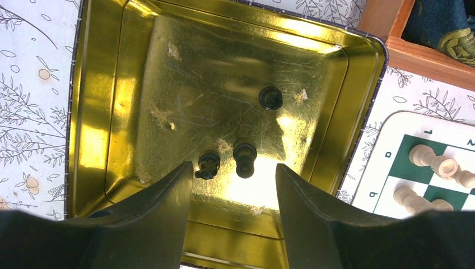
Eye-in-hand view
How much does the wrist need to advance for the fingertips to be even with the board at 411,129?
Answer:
4.7 centimetres.
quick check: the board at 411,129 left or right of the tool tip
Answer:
Right.
